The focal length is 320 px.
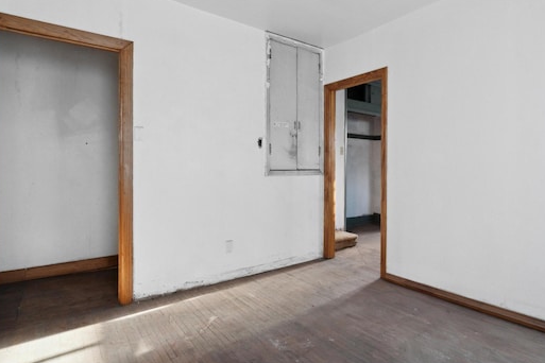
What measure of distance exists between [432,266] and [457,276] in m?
0.24

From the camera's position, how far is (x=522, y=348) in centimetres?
212

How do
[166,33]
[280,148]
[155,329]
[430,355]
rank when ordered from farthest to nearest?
1. [280,148]
2. [166,33]
3. [155,329]
4. [430,355]

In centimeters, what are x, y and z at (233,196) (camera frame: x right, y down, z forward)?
(-43, 17, 361)

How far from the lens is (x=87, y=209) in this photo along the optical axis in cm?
407

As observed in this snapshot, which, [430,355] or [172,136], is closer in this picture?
[430,355]

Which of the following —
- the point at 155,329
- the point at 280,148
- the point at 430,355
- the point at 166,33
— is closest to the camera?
the point at 430,355

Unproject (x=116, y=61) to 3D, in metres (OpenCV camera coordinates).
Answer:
(-1.94, -1.51, 4.09)

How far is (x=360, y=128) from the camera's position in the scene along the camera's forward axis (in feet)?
21.1

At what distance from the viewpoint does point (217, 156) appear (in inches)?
137

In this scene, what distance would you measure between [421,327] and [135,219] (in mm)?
2599

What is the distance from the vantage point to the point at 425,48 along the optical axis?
10.1 ft

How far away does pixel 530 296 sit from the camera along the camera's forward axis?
2.40 metres

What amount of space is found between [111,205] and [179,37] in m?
2.26

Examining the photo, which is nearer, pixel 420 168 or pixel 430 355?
pixel 430 355

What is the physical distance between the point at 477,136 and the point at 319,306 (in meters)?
2.07

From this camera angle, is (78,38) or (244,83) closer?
(78,38)

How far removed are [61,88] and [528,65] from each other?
4701 millimetres

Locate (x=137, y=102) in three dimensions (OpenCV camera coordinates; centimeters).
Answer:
(-123, -73, 302)

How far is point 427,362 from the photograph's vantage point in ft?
6.64

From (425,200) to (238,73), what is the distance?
243cm

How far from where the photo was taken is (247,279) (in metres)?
3.64

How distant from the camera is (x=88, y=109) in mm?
4019
